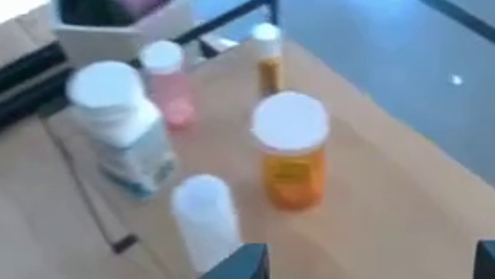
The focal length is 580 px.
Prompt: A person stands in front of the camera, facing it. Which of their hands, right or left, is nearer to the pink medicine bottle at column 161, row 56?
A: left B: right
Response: B

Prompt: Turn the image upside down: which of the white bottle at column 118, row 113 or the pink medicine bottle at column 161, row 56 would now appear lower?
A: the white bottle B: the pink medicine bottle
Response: B

